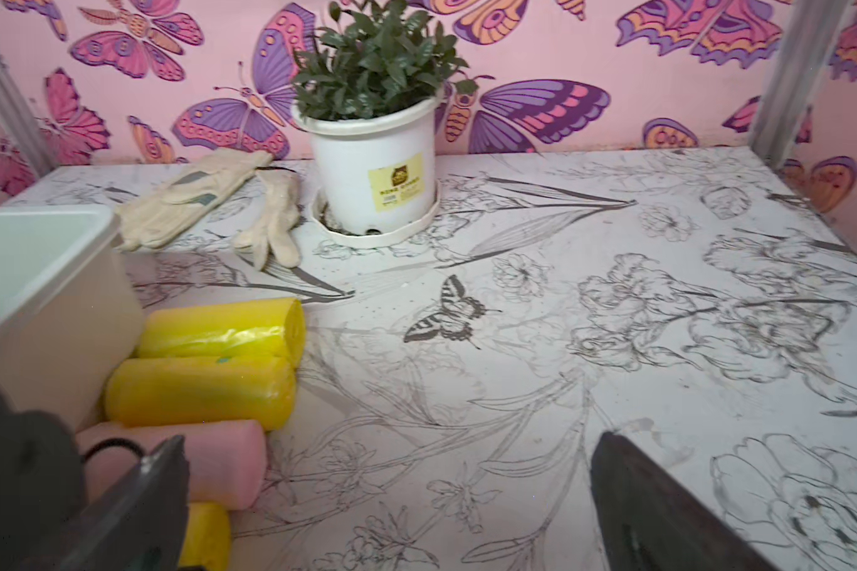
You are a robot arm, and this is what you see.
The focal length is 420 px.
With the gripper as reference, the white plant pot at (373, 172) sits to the left.
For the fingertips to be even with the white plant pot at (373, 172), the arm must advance thirty-five centimetres.
